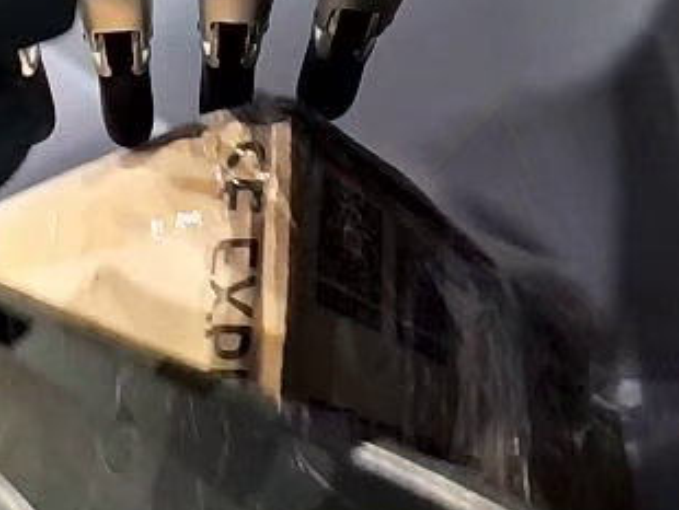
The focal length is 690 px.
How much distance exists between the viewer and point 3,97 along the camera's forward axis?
5.8cm

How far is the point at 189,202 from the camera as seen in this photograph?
0.441ft

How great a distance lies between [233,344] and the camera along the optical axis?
0.121 m

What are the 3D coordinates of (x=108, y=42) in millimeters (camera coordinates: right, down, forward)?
(-45, -42, 129)

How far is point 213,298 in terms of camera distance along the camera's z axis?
0.413 ft

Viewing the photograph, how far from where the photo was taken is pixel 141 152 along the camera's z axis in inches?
5.70

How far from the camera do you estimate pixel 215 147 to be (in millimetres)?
138

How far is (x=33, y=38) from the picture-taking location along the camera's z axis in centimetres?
5.8

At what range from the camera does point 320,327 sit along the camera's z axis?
0.128 meters

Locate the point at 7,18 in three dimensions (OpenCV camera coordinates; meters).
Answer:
(-0.027, -0.020, 0.053)

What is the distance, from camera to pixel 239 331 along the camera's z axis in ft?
0.400

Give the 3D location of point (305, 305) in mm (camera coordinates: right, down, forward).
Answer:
(-6, 9, 126)
